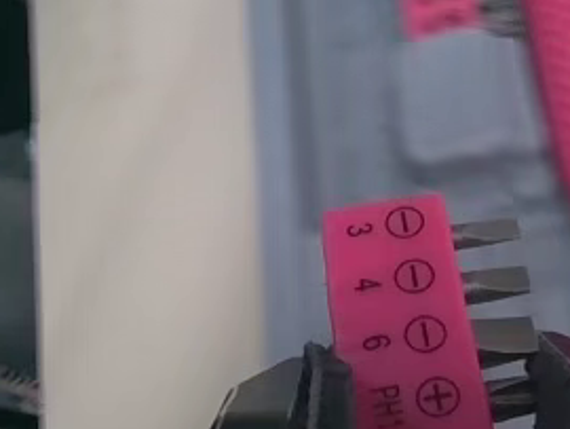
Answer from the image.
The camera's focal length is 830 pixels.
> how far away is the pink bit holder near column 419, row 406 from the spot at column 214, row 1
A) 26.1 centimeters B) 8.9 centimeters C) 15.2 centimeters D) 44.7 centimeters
C
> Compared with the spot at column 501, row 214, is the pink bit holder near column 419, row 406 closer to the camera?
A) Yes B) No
A
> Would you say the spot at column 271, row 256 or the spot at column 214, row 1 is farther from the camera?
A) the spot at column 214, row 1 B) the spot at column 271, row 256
A
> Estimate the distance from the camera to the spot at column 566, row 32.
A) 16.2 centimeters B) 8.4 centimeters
A
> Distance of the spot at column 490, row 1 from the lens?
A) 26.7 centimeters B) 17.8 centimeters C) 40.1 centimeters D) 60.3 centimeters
B
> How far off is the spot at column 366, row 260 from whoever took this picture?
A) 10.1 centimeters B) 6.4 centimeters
A
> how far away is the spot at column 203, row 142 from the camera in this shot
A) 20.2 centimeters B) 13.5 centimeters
A
